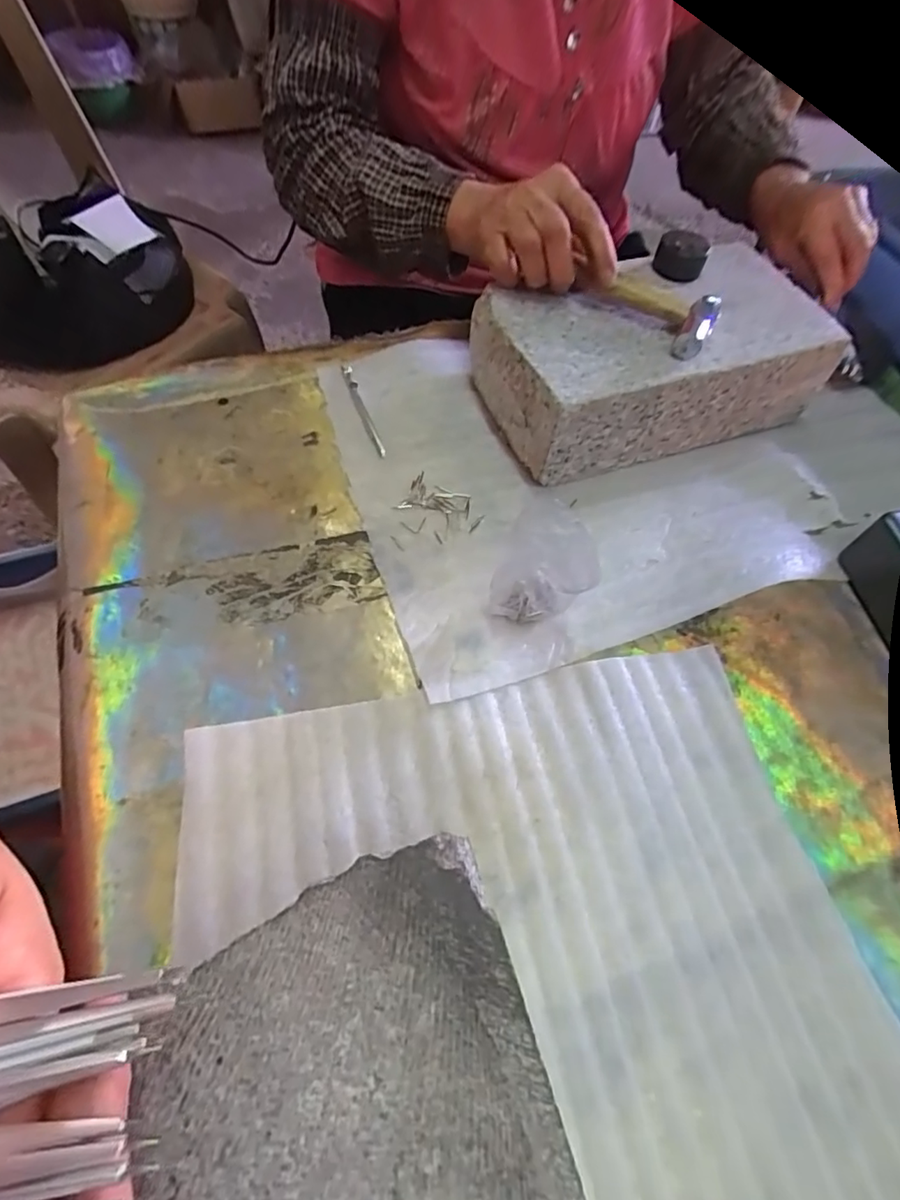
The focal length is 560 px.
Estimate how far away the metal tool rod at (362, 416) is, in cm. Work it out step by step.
Endpoints: (344, 364), (382, 458)
True size ≈ 8.0 cm
Size in the image = √((382 - 344)² + (458 - 364)²) = 101 px
Distance from the camera = focal length × true size / size in the image = 560 × 8.0 / 101 = 44.4 cm
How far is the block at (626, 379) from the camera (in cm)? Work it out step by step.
Endpoints: (482, 403), (833, 317)
True size ≈ 28.2 cm
Size in the image = √((833 - 482)² + (403 - 317)²) = 361 px
Distance from the camera = focal length × true size / size in the image = 560 × 28.2 / 361 = 43.7 cm
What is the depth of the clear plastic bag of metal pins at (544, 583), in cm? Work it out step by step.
Endpoints: (571, 512), (511, 658)
True size ≈ 9.2 cm
Size in the image = √((571 - 511)² + (658 - 512)²) = 158 px
Distance from the camera = focal length × true size / size in the image = 560 × 9.2 / 158 = 32.6 cm
